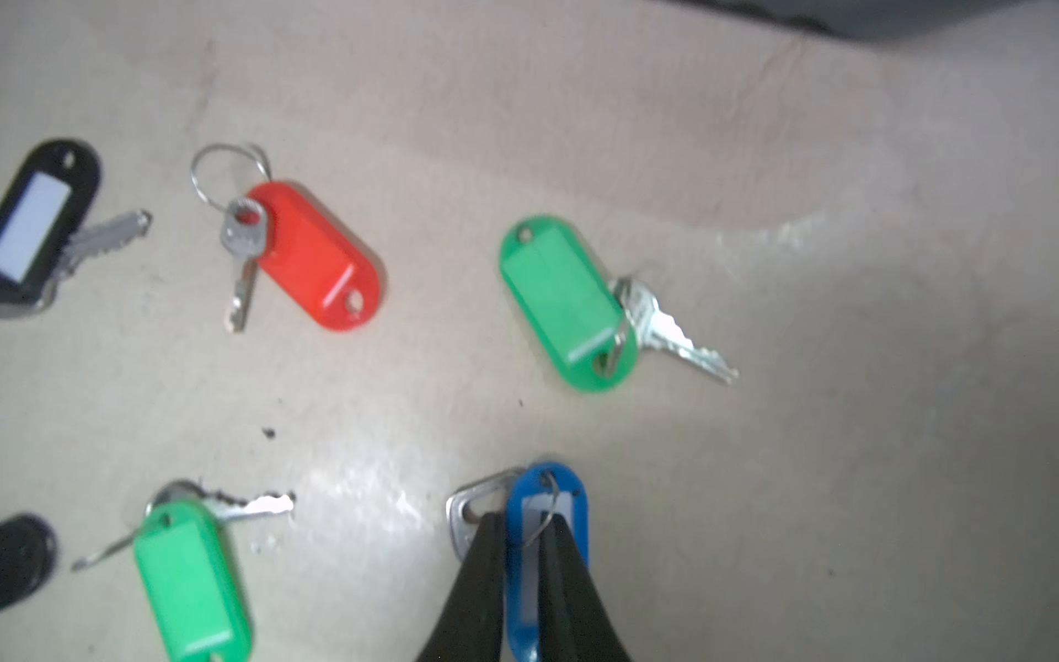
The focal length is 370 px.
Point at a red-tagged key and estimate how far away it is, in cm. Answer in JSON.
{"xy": [314, 263], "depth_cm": 10.4}
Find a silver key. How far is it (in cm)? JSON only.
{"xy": [244, 238], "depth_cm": 10.4}
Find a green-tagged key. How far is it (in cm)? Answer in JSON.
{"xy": [575, 315], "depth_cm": 9.8}
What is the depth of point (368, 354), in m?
0.106
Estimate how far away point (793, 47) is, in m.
0.104
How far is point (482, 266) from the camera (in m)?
0.106
